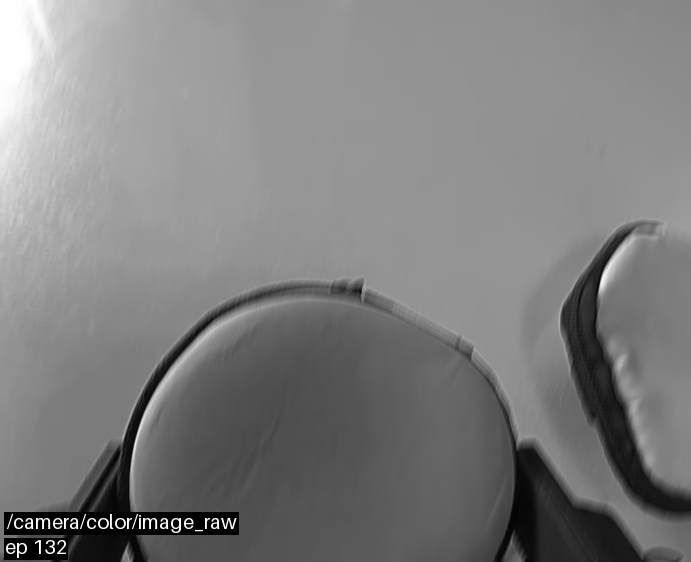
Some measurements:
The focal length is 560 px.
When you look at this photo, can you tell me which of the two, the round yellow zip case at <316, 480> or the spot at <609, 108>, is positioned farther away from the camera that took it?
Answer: the spot at <609, 108>
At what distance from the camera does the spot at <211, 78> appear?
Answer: 20.6cm
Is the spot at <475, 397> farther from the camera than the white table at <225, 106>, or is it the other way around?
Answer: the white table at <225, 106>
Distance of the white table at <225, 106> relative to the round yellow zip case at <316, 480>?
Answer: 15.1cm
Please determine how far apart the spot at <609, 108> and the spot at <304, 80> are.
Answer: 12.7cm
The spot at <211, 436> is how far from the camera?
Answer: 9.2cm
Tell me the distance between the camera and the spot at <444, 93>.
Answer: 20.6cm
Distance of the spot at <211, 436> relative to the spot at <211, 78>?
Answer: 15.9cm
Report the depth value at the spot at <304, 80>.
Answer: 20.6cm
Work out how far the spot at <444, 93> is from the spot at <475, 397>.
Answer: 14.3cm
